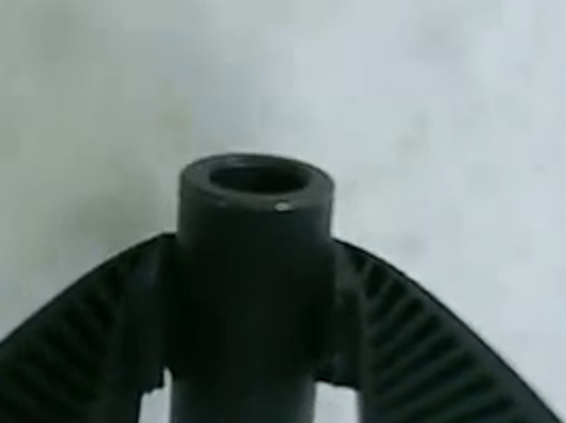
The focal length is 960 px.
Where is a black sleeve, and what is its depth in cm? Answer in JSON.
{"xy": [254, 332], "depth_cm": 11.6}
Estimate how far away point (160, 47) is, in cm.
14.7
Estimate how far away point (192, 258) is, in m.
0.12
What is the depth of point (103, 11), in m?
0.15
